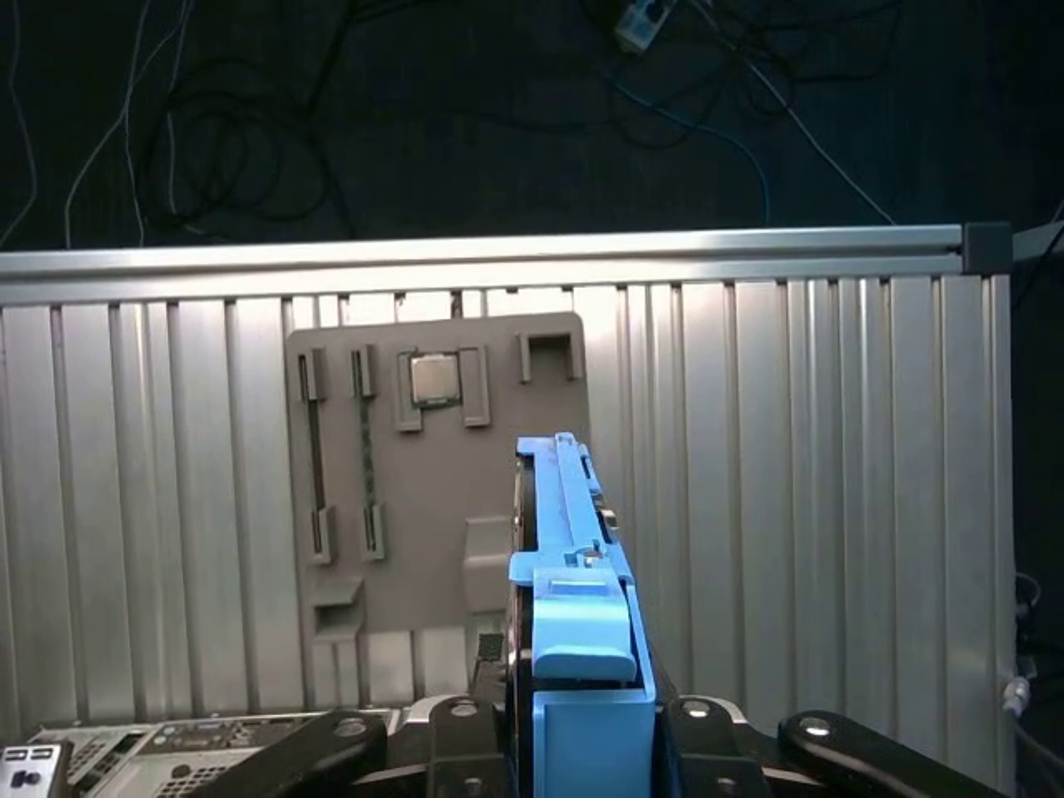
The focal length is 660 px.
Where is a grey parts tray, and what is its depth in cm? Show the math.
Location: (408, 414)
Edges: (432, 323), (453, 625)
Size in the image = √((453 − 432)² + (625 − 323)²) = 303 px
True size ≈ 21.6 cm
Depth = focal length × true size ÷ size in the image = 660 × 21.6 ÷ 303 = 47.0 cm
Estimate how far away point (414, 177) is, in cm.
128.8
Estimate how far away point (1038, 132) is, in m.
1.36
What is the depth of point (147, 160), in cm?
126.3
